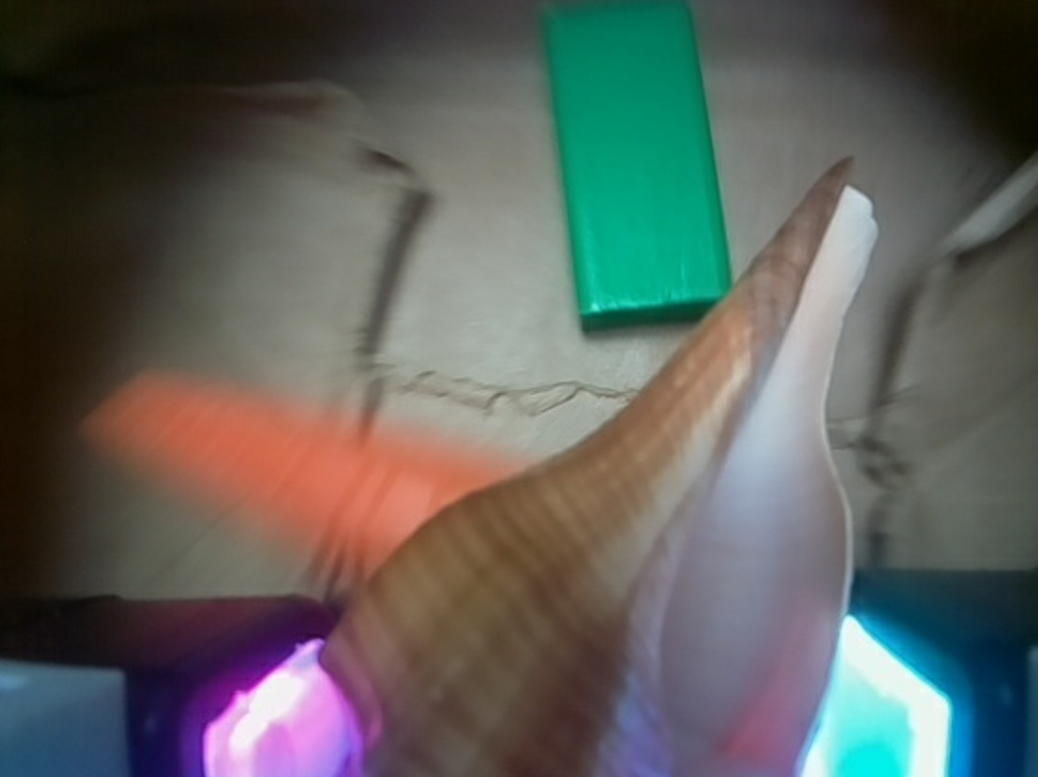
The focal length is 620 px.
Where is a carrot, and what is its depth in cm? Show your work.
Position in the image: (278, 454)
Opposite edges: (279, 532), (311, 407)
Size in pixels = √((311 - 279)² + (532 - 407)²) = 129 px
Physical size ≈ 2.7 cm
Distance = focal length · physical size / size in pixels = 620 · 2.7 / 129 = 13.0 cm
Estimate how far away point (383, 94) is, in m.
0.131
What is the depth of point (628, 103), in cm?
11.8
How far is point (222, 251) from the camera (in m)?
0.130
